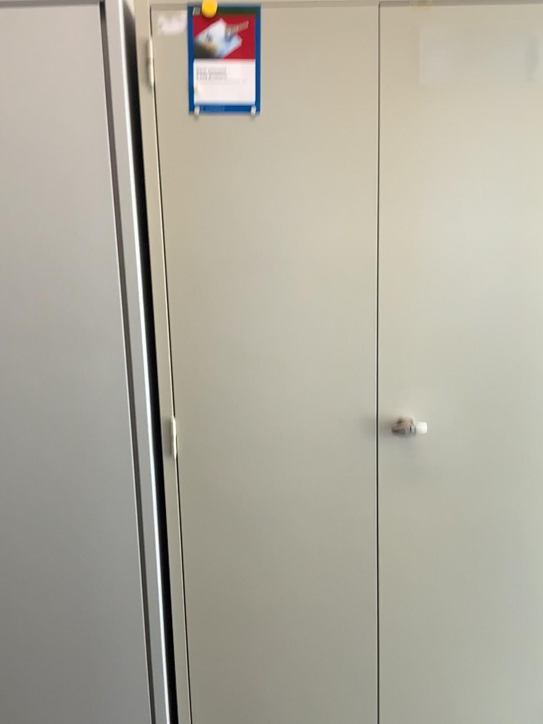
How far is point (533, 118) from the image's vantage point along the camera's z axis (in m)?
1.62

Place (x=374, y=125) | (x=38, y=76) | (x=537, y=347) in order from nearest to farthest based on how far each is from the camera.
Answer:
(x=38, y=76)
(x=374, y=125)
(x=537, y=347)

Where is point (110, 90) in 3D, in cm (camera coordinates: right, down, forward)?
(-32, -55, 150)

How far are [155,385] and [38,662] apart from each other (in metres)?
0.73

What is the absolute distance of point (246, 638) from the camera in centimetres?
178

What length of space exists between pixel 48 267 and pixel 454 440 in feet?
3.26

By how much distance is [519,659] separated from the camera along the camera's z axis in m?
1.85

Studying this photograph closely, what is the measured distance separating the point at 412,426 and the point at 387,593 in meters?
0.43

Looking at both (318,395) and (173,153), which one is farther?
(318,395)

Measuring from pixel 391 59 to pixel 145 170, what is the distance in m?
0.56

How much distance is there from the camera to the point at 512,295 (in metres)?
1.69

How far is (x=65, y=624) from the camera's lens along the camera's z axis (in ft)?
5.61

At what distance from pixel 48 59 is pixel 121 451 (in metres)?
0.83

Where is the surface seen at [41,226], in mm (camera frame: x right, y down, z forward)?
(-481, -284, 1547)

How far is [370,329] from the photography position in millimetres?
1674

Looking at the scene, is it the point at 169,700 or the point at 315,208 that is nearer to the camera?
the point at 315,208

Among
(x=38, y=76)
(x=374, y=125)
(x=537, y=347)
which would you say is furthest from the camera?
(x=537, y=347)

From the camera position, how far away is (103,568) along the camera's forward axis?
5.55ft

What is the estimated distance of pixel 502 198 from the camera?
1.65 metres

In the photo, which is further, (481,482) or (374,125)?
(481,482)

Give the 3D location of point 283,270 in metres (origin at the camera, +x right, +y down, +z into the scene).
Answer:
(0.03, -0.20, 1.63)

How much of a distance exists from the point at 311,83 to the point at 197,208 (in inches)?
13.8

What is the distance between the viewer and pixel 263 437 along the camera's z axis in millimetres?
1694
